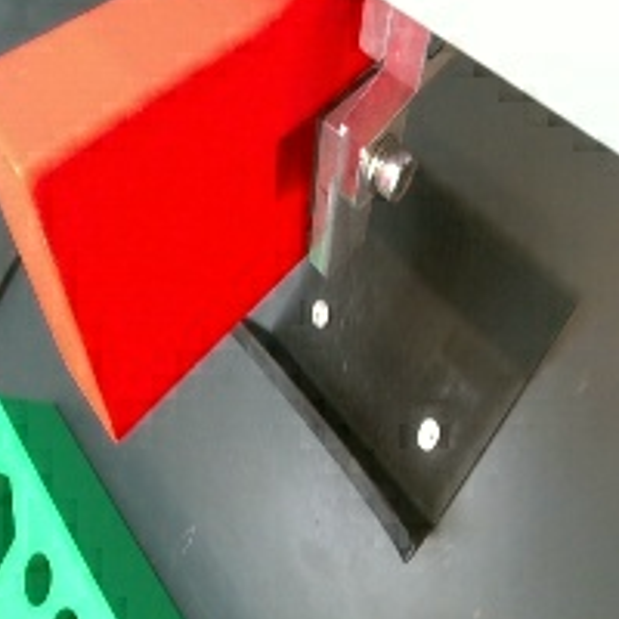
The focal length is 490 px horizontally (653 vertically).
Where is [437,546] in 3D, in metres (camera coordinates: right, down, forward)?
(0.064, 0.089, 0.249)

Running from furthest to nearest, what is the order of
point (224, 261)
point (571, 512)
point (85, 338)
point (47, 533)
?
point (47, 533) → point (571, 512) → point (224, 261) → point (85, 338)

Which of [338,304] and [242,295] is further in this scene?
[338,304]

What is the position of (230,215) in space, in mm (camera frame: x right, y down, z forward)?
(-18, -17, 112)

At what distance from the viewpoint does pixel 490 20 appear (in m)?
0.072

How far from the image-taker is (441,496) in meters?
0.246

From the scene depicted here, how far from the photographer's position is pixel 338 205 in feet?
0.425

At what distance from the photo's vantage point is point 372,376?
10.48 inches

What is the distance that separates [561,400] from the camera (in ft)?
0.798

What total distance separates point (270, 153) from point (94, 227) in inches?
1.77

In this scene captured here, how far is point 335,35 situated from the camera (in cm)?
11.4

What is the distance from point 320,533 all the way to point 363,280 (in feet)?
0.355

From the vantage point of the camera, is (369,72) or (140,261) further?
(369,72)

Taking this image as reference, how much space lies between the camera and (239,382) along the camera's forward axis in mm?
300

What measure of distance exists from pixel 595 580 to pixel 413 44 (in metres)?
0.206

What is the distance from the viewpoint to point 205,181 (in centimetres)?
10.1

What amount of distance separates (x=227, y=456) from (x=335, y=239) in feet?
0.610

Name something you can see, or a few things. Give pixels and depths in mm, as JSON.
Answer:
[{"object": "fixture", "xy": [437, 369], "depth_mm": 256}]
